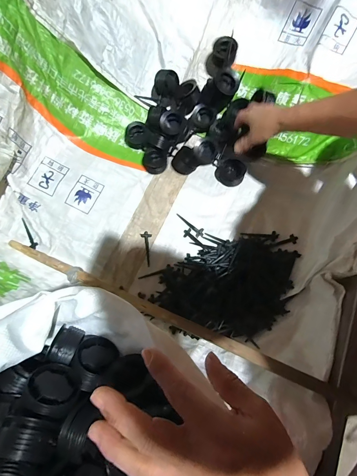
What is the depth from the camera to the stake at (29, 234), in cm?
59.7
